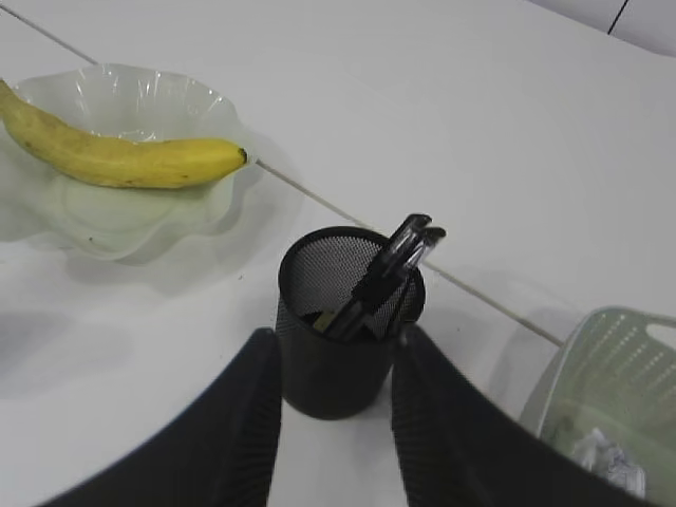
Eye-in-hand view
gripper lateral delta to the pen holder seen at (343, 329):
Right: 0.9 cm
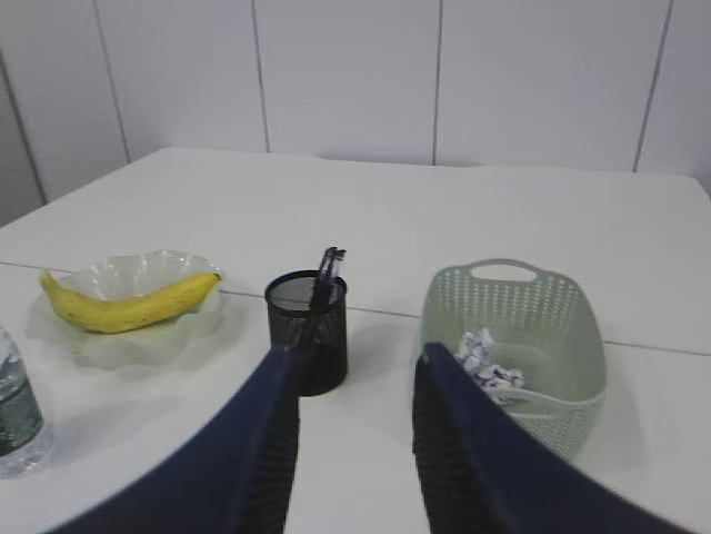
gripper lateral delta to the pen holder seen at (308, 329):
Left: 3.6 cm
